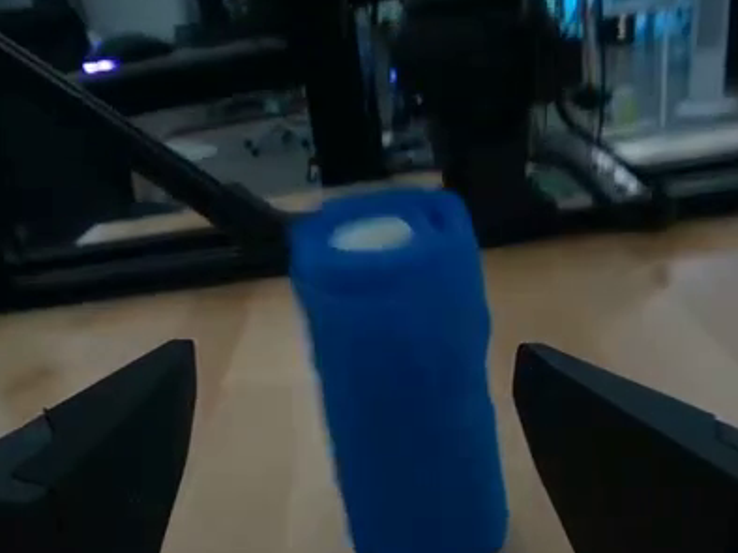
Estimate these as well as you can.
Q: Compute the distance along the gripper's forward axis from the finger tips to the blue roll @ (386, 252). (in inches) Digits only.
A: 1.4
